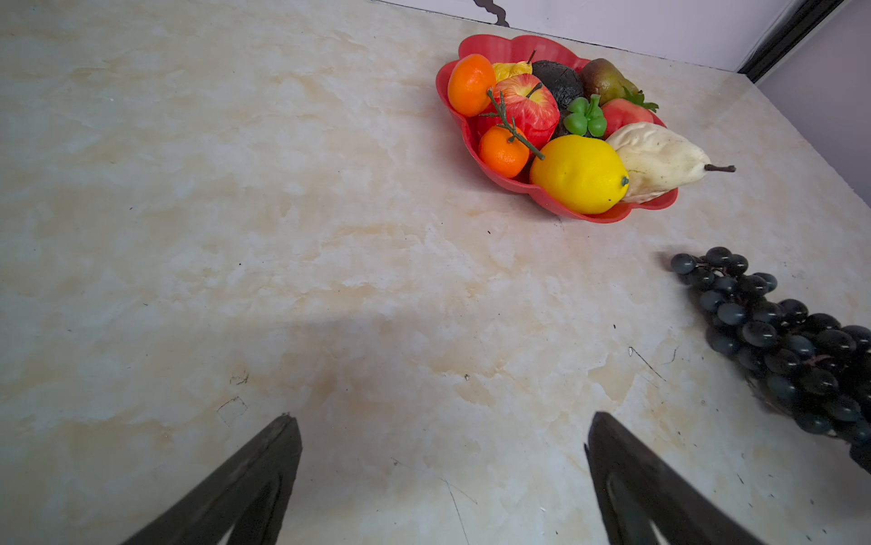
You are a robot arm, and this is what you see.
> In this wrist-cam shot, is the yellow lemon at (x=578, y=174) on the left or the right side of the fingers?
Right, as far as I can tell.
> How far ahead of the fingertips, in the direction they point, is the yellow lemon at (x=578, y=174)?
Estimated 17.8 centimetres.
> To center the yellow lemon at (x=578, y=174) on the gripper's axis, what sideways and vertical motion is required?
You'd move 10.9 centimetres to the right and 3.7 centimetres up.
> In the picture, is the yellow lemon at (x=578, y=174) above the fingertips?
Yes.
